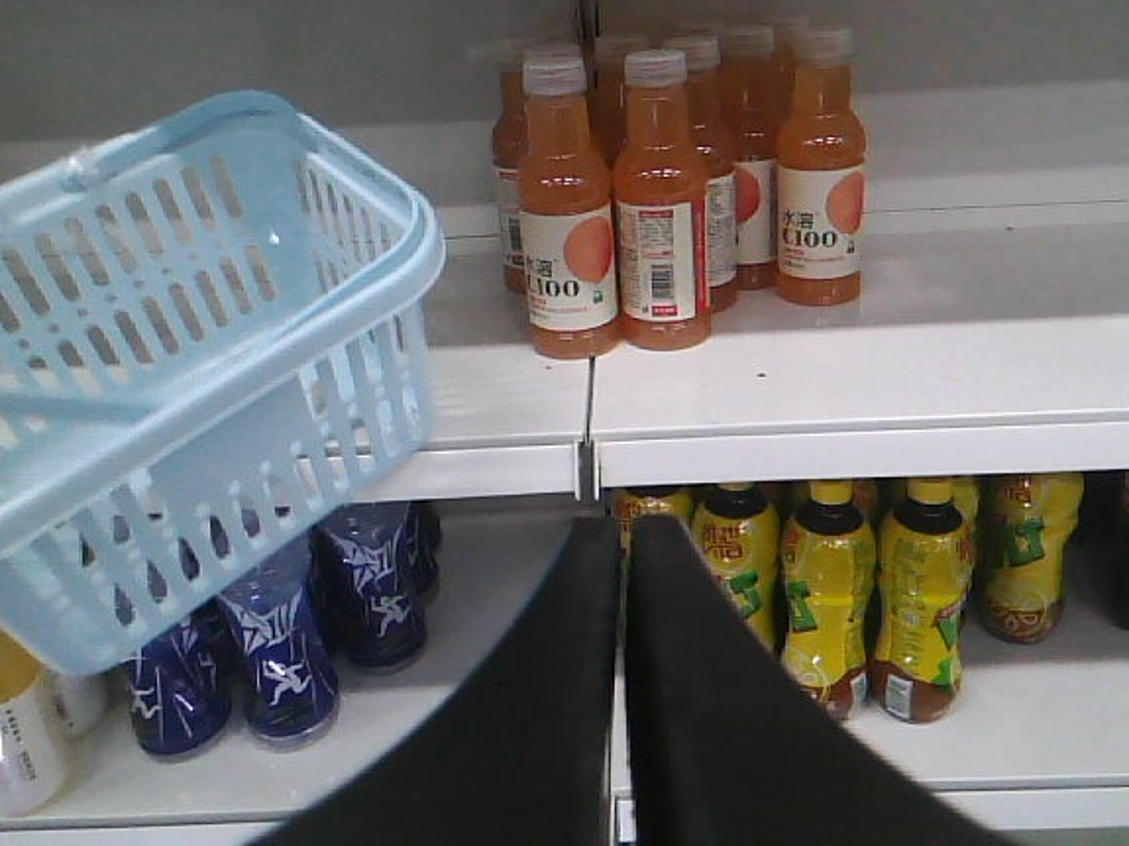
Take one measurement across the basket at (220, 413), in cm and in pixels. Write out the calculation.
Real size ≈ 27.9 cm
Edge pixels: (220, 97), (220, 587)
Size in the image = 587 - 97 = 490 px
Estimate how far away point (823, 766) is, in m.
0.067
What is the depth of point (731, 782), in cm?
6.5
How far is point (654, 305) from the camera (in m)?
0.664
